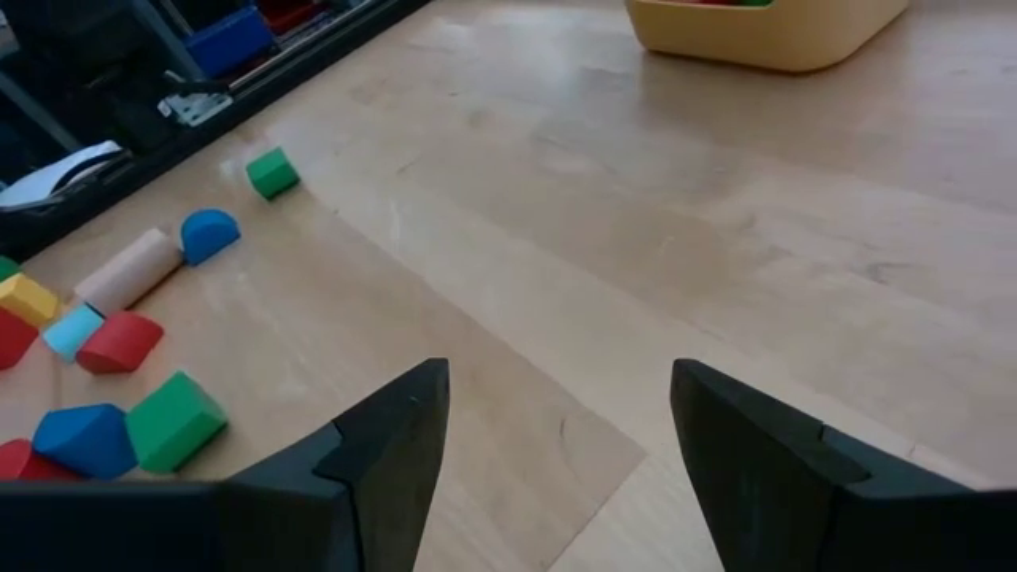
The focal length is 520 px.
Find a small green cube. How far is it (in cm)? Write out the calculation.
Position in the image: (274, 175)
Opposite edges: (261, 158), (283, 191)
Size in pixels = sqrt((283 - 261)**2 + (191 - 158)**2) = 40 px
Real size ~ 3.0 cm
Depth = focal length * real size / size in pixels = 520 * 3.0 / 40 = 39.0 cm
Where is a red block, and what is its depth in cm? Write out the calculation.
Position in the image: (121, 342)
Opposite edges: (100, 328), (140, 364)
Size in pixels = sqrt((140 - 100)**2 + (364 - 328)**2) = 54 px
Real size ~ 3.1 cm
Depth = focal length * real size / size in pixels = 520 * 3.1 / 54 = 29.9 cm
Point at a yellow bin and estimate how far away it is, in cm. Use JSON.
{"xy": [792, 34], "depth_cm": 24.5}
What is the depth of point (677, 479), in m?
0.149
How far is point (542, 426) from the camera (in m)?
0.176
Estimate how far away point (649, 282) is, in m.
0.204
